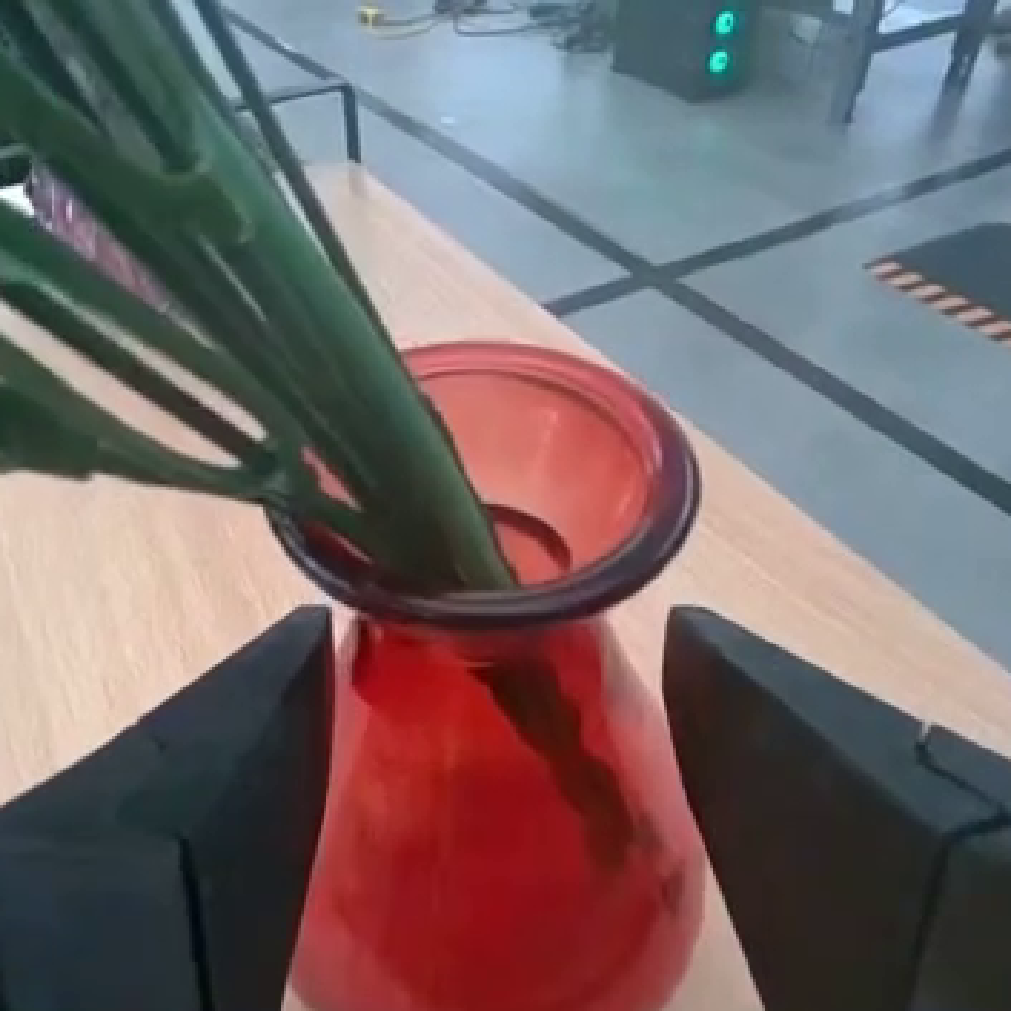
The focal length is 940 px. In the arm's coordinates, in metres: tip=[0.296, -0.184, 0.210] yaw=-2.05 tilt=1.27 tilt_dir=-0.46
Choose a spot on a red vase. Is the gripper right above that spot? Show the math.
Red vase: at (499, 728)
Spot straight below the gripper: (506, 670)
Error right in the image ≈ -0.001 m
Error up in the image ≈ -0.006 m
Image right, in the arm's axes = (cos(yaw), sin(yaw)) = (cos(-2.05), sin(-2.05)) = (-0.461, -0.887)
Image up, in the arm's axes = (-sin(yaw), cos(yaw)) = (0.887, -0.461)
Move = error right × image right + error up × image up = -0.001 × (-0.461, -0.887) + (-0.006) × (0.887, -0.461) = (-0.005, 0.004) m
Target = tip + move = (0.296, -0.184) + (-0.005, 0.004) = (0.291, -0.180) m
Length of the move = √((-0.005)² + 0.004²) = 0.006 m
Lined up (within 0.02 m)? 0.006 < 0.02, so yes
